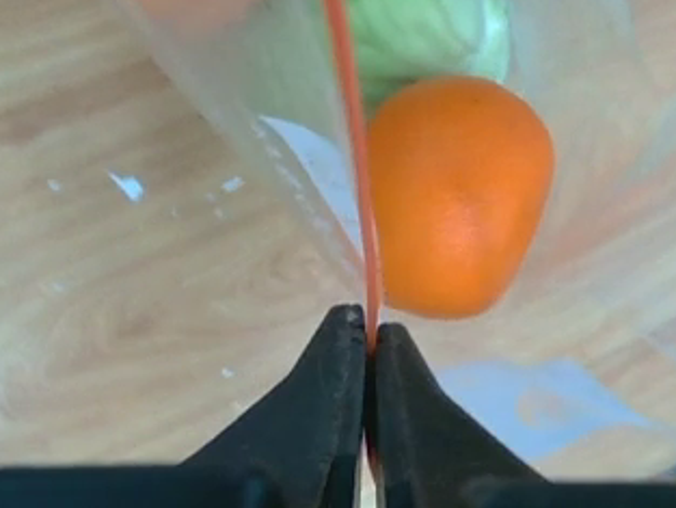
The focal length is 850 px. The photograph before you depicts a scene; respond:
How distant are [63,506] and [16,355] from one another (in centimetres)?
32.1

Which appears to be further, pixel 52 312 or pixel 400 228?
pixel 52 312

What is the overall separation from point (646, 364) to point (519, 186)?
21.0 cm

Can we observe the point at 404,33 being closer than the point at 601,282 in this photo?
Yes

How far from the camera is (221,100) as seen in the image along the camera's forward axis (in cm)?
34.4

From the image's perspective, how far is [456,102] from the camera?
245 mm

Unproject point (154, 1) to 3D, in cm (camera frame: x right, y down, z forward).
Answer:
(-7.3, -10.0, 33.5)

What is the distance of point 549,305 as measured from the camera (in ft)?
1.301

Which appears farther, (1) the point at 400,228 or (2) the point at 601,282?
(2) the point at 601,282

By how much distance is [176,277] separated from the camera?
34.9 centimetres

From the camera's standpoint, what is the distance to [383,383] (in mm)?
109

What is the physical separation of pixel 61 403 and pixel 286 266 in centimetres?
10.5

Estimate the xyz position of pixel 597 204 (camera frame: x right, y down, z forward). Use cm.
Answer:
(12.5, -2.4, 40.2)

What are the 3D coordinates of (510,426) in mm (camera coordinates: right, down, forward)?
(81, 80, 393)

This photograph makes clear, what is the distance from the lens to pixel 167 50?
13.42 inches

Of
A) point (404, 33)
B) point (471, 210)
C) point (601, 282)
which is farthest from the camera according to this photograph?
point (601, 282)

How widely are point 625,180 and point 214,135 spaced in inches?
7.84

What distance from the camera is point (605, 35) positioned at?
0.400m

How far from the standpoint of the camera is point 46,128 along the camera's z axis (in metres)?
0.333

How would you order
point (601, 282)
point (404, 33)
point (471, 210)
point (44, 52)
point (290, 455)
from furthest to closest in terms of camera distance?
point (601, 282) > point (44, 52) > point (404, 33) > point (471, 210) > point (290, 455)

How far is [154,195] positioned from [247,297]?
0.057 meters

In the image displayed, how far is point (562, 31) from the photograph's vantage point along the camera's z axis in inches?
15.49

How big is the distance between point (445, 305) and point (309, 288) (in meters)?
0.121
